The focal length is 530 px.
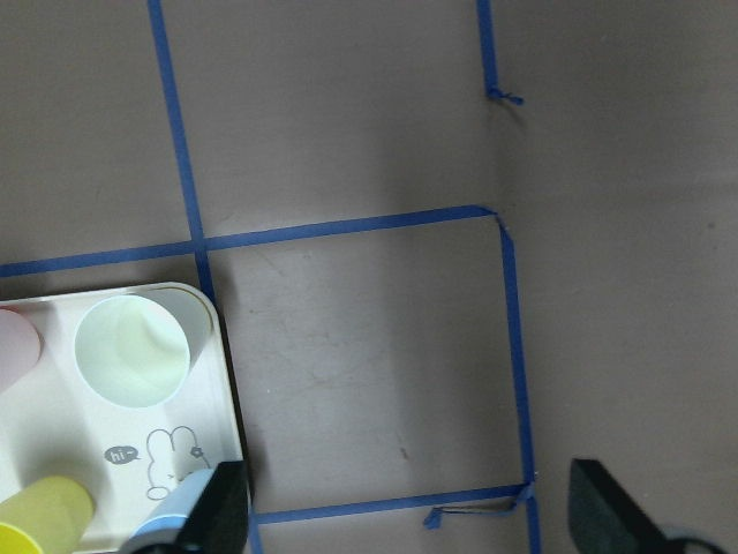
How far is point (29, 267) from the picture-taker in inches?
16.65

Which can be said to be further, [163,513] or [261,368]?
[261,368]

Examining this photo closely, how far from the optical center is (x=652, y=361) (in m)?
0.435

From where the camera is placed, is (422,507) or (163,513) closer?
(163,513)

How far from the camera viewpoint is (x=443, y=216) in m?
0.416

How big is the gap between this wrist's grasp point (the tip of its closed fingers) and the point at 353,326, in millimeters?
272

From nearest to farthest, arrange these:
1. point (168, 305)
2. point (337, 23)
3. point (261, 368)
point (168, 305) → point (337, 23) → point (261, 368)

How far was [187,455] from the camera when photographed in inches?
17.62

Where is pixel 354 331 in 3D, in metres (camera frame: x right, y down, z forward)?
(-0.014, 0.042, 0.431)

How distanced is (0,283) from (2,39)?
185 mm

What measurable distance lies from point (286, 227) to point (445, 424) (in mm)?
207

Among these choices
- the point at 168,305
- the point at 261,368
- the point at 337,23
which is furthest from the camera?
the point at 261,368

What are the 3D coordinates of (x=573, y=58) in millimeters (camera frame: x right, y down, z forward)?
(150, -164, 396)

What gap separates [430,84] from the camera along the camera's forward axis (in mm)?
399

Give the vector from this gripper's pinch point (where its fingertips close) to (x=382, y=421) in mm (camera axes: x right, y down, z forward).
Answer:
(-4, 61, 283)

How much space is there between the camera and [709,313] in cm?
42.8

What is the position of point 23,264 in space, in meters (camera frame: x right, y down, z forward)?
(-0.276, -0.011, 0.423)

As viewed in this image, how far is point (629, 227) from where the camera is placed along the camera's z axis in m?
0.417

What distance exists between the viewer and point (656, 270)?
422 mm

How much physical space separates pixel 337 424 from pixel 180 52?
0.313 meters

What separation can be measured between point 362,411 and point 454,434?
7.9 cm

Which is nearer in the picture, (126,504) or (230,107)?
(230,107)

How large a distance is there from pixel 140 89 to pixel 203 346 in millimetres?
198

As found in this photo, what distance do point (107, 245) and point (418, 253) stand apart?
244 mm

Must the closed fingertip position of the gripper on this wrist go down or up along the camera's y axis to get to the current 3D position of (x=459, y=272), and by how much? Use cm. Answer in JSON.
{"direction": "up", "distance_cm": 6.2}

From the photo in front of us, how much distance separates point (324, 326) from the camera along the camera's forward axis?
1.412 ft

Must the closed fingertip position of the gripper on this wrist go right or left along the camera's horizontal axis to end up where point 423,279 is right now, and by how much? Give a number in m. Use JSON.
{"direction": "right", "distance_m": 0.029}
